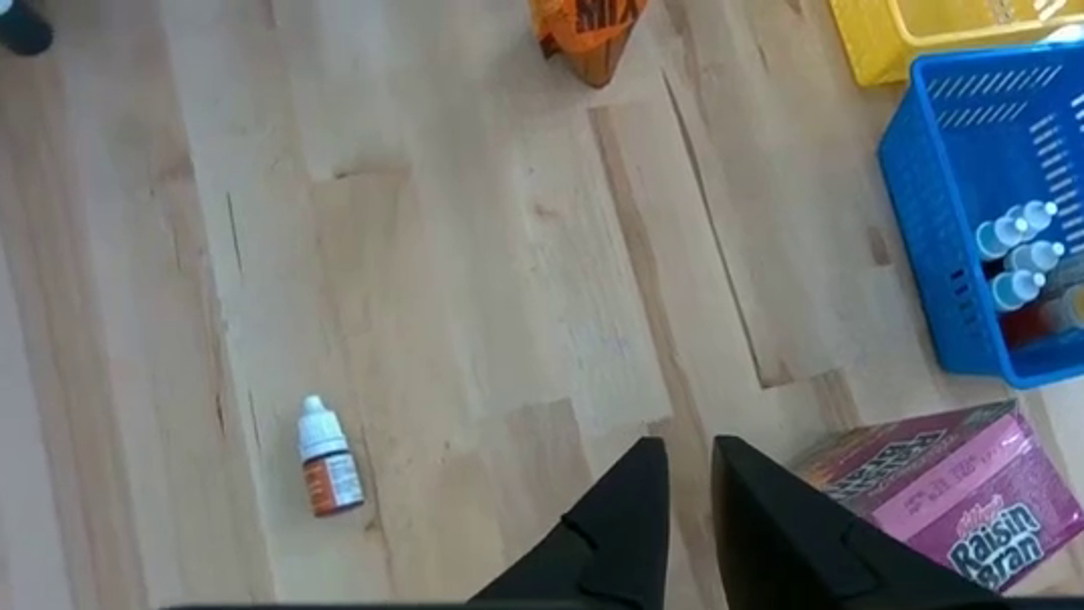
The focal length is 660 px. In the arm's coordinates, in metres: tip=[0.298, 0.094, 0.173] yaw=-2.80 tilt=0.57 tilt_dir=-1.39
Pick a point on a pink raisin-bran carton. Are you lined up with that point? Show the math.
Pink raisin-bran carton: pixel (969, 495)
Going straight down, the gripper lands at: (620, 488)
Offset right in the picture ≈ 0.089 m
Offset up in the picture ≈ -0.004 m
Picture right, in the arm's axes = (cos(yaw), sin(yaw)) = (cos(-2.80), sin(-2.80)) = (-0.942, -0.335)
Picture up, in the arm's axes = (-sin(yaw), cos(yaw)) = (0.335, -0.942)
Move = offset right × picture right + offset up × picture up = 0.089 × (-0.942, -0.335) + (-0.004) × (0.335, -0.942) = (-0.085, -0.026) m
New position = tip + move = (0.298, 0.094) + (-0.085, -0.026) = (0.213, 0.068) m
Length of the move = √((-0.085)² + (-0.026)²) = 0.089 m
Lined up (within 0.02 m)? 0.089 ≥ 0.02, so no
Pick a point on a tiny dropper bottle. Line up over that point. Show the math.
Tiny dropper bottle: pixel (328, 455)
Going straight down, the gripper lands at: (620, 488)
Offset right in the picture ≈ -0.117 m
Offset up in the picture ≈ 0.012 m
Picture right, in the arm's axes = (cos(yaw), sin(yaw)) = (cos(-2.80), sin(-2.80)) = (-0.942, -0.335)
Picture up, in the arm's axes = (-sin(yaw), cos(yaw)) = (0.335, -0.942)
Move = offset right × picture right + offset up × picture up = -0.117 × (-0.942, -0.335) + 0.012 × (0.335, -0.942) = (0.114, 0.028) m
New position = tip + move = (0.298, 0.094) + (0.114, 0.028) = (0.412, 0.122) m
Length of the move = √(0.114² + 0.028²) = 0.117 m
Already lined up (within 0.02 m)? 0.117 ≥ 0.02, so no
